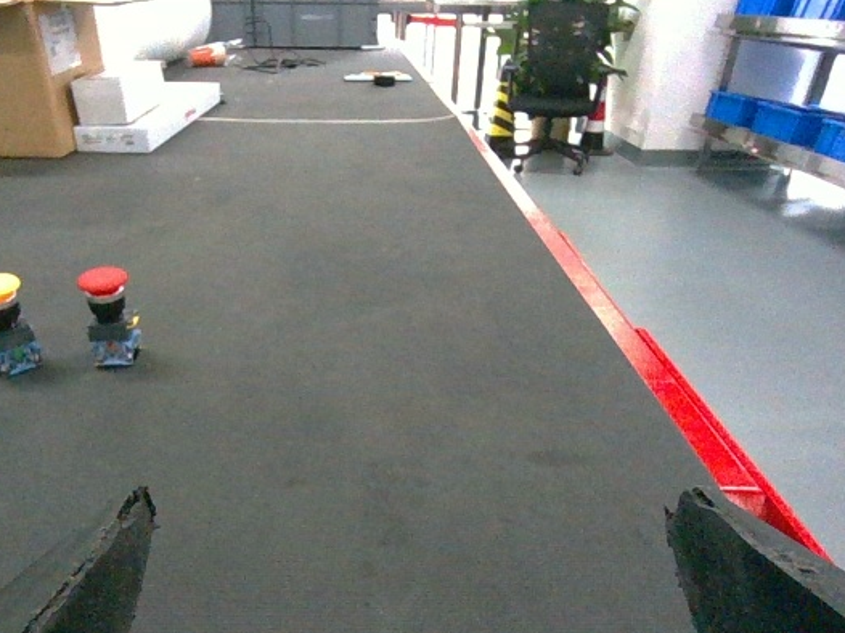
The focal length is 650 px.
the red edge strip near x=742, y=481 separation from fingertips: 43 centimetres
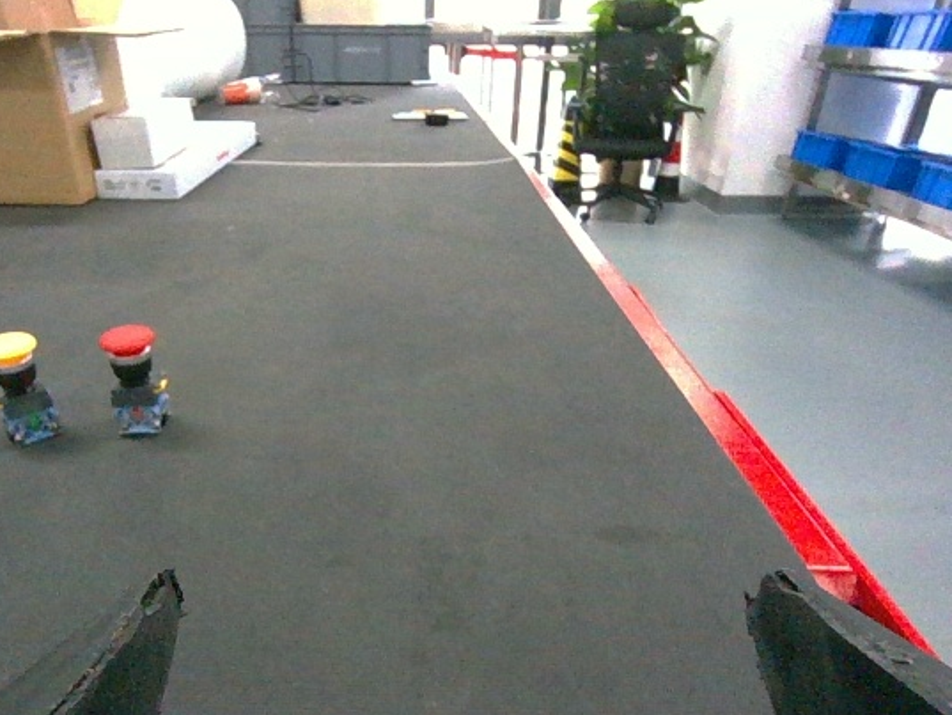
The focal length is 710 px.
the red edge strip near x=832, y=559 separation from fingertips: 43 centimetres
